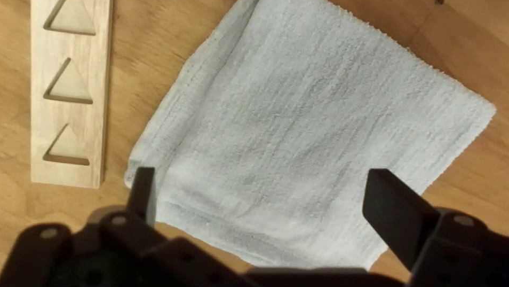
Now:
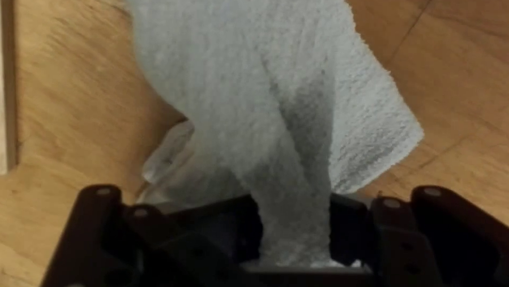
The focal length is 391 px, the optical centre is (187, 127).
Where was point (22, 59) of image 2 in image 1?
[112, 117]
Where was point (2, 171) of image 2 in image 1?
[97, 187]
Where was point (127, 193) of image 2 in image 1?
hidden
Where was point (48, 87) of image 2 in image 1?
[126, 135]
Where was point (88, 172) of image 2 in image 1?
hidden
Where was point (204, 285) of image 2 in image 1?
on the gripper
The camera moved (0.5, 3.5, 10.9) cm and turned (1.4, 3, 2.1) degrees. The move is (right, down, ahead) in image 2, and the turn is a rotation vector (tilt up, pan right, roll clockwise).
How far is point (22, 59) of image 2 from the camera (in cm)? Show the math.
In image 1: (112, 117)
Lens distortion: small
Corrected for the turn = (112, 117) rotated by (-1.4, -3, -2.1) degrees = (90, 130)
Disparity in y = 130 - 59 = 71 px
Pixels from centre = 130 - 127 = 3 px
Depth = (focal length × move down - pixels from centre × move ahead) / disparity = (391 × 3.5 - 3 × 10.9) / 71 = (1368.5 - 32.7) / 71 = 1335.8 / 71 = 18.8 cm
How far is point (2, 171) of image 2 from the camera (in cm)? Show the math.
In image 1: (97, 187)
Lens distortion: small
Corrected for the turn = (97, 187) rotated by (-1.4, -3, -2.1) degrees = (77, 201)
Disparity in x = 77 - 2 = 75 px
Pixels from centre = 77 - 187 = -110 px
Depth = (focal length × move right - pixels from centre × move ahead) / disparity = (391 × 0.5 - (-110) × 10.9) / 75 = (195.5 - (-1199)) / 75 = 1394.5 / 75 = 18.6 cm
